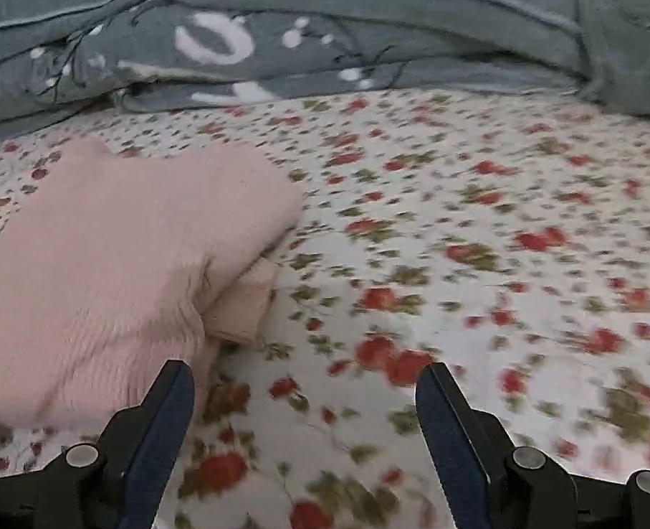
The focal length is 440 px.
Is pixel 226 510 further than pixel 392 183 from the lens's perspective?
No

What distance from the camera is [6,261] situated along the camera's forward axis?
0.757 ft

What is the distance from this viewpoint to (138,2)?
478 mm

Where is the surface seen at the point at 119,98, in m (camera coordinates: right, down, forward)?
(-0.272, -0.220, 0.512)

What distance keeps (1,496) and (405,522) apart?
0.145 metres

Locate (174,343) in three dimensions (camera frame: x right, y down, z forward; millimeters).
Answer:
(-63, 33, 176)

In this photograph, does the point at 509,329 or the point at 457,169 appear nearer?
the point at 509,329

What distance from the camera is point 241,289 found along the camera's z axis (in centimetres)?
23.6

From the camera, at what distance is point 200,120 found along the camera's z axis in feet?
1.570

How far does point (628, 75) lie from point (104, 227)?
55.6cm

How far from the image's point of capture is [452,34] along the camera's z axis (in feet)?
1.450

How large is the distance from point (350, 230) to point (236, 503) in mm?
191

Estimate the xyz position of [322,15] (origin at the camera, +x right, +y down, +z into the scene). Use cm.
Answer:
(-0.1, -28.0, 44.3)

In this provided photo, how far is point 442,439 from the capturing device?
0.310ft

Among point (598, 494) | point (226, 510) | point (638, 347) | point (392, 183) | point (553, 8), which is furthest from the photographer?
point (553, 8)

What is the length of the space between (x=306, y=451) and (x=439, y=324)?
0.094 m

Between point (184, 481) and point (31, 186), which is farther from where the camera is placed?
point (31, 186)

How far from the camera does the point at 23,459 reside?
0.579 ft

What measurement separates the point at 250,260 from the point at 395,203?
0.417 feet

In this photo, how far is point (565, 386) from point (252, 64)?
450 millimetres

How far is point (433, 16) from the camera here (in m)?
0.421

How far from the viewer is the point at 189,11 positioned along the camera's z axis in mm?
453

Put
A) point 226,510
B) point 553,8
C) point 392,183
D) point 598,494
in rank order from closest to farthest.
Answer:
point 598,494 < point 226,510 < point 392,183 < point 553,8
